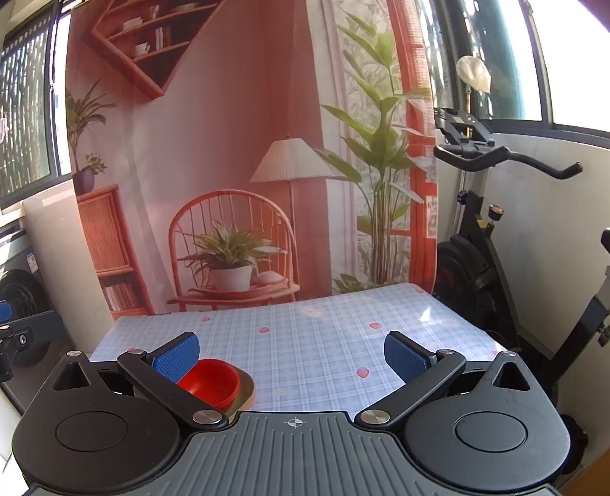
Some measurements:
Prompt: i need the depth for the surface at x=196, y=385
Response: 19.9 inches

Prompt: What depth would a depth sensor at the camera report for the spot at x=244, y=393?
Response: 18.6 inches

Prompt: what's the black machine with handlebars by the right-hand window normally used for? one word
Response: exercise

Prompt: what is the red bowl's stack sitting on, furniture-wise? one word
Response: table

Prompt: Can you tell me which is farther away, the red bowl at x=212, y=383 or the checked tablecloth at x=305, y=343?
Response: the checked tablecloth

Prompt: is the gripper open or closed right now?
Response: wide open

